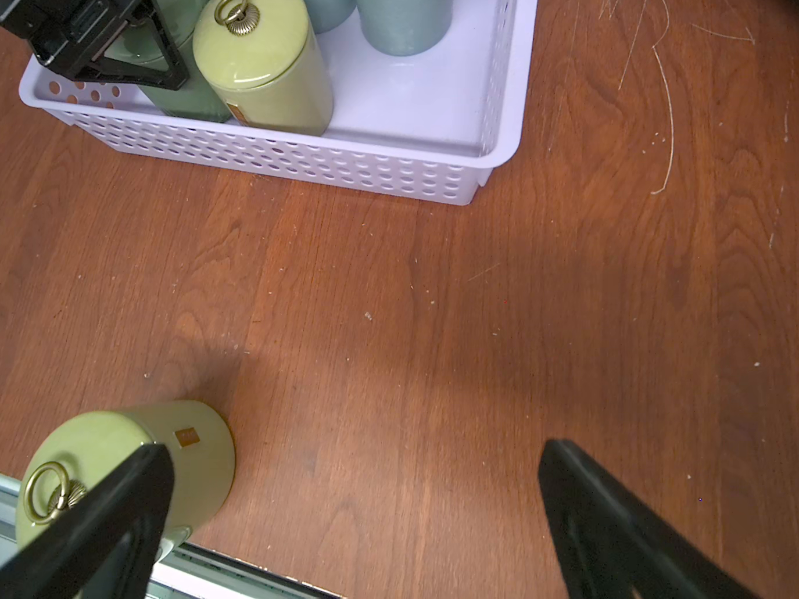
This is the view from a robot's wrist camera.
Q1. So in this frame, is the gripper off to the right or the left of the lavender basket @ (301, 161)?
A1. right

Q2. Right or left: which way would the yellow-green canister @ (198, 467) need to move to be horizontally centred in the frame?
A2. right

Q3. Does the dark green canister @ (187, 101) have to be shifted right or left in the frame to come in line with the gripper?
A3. right

